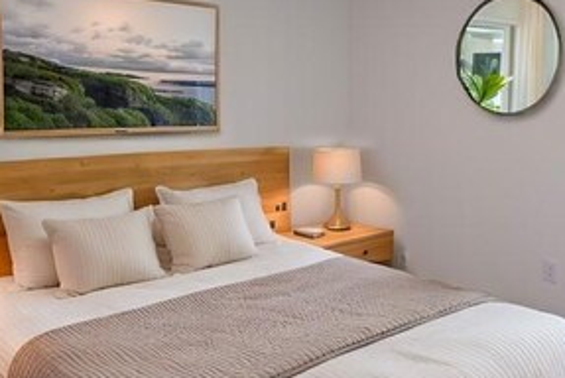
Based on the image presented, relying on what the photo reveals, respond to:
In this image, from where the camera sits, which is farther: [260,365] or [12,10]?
[12,10]

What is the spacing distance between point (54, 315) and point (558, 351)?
194cm

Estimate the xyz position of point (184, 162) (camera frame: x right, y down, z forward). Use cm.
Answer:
(-56, -17, 357)

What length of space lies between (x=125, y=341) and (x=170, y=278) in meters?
0.74

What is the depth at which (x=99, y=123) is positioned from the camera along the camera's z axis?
3.30 metres

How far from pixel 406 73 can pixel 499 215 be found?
3.82 ft

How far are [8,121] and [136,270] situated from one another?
39.2 inches

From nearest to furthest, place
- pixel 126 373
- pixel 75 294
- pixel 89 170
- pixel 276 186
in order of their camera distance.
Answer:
pixel 126 373 → pixel 75 294 → pixel 89 170 → pixel 276 186

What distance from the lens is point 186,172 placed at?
358cm

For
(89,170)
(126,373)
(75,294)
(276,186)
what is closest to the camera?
(126,373)

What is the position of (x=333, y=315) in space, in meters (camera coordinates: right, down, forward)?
(0.22, 0.49, 2.38)

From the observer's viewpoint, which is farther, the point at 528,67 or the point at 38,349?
the point at 528,67

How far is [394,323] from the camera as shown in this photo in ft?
7.46

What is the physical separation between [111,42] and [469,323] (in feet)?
7.69

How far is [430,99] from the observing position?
3.79 meters

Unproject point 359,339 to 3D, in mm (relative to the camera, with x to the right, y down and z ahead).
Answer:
(288, 533, 2161)

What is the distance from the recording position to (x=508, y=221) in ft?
11.2

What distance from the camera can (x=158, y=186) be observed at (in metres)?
3.48

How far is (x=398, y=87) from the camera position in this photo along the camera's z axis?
13.1ft

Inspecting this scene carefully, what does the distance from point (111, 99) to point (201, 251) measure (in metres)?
0.99

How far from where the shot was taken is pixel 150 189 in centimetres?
348

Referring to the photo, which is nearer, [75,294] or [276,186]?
[75,294]

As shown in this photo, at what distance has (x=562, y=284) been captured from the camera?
319 cm
